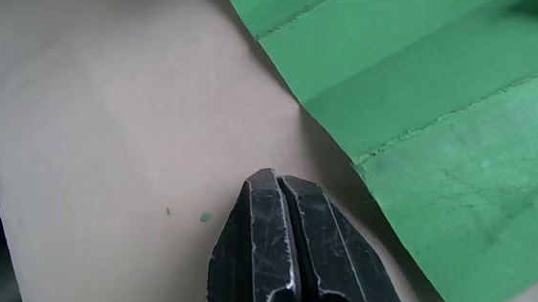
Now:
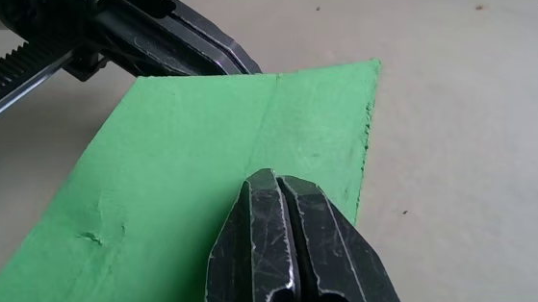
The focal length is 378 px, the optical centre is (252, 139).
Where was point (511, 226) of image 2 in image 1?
out of view
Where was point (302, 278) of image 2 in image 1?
on the gripper
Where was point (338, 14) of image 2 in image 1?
out of view
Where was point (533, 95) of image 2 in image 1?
out of view
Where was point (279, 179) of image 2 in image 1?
on the gripper
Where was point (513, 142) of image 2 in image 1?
out of view
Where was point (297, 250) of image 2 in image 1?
on the gripper
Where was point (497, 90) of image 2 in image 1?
out of view
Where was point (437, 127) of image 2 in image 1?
out of view
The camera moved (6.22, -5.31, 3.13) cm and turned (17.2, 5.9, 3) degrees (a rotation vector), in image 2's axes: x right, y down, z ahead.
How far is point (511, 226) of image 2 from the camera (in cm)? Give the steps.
Same point in image 1: out of view, so can't triangulate
Depth ≈ 10.5 cm
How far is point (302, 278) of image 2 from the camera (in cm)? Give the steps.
Same point in image 1: it moves with the camera, so can't triangulate
Depth ≈ 6.3 cm
